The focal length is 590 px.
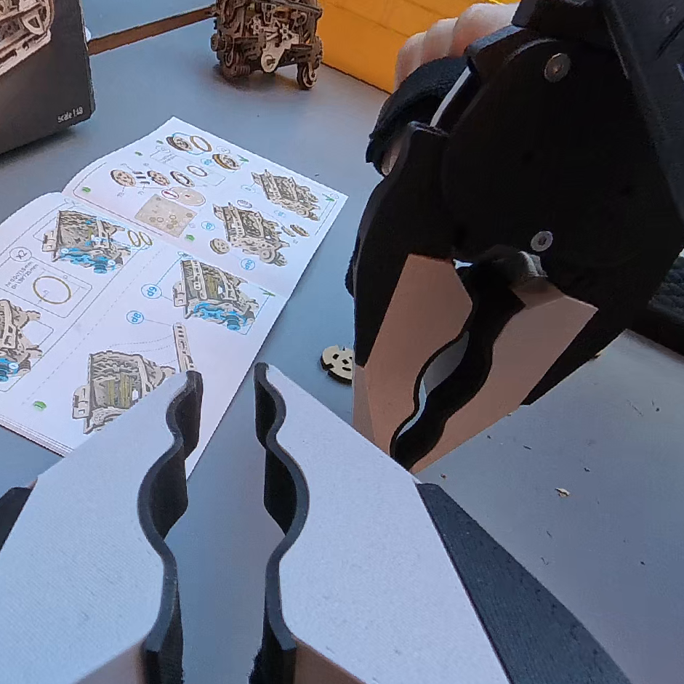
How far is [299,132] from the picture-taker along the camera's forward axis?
511 mm

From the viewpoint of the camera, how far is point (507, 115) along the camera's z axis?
166 mm

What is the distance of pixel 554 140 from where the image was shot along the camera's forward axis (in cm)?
17.1

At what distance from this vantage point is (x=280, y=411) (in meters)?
0.11

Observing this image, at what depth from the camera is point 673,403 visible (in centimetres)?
40.3

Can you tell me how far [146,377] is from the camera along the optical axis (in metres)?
0.24

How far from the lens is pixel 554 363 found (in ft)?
0.69

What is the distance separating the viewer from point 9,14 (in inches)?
11.77

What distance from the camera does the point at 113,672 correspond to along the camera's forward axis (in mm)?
59

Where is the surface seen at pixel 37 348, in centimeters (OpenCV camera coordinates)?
(-13.1, 0.4, 23.2)
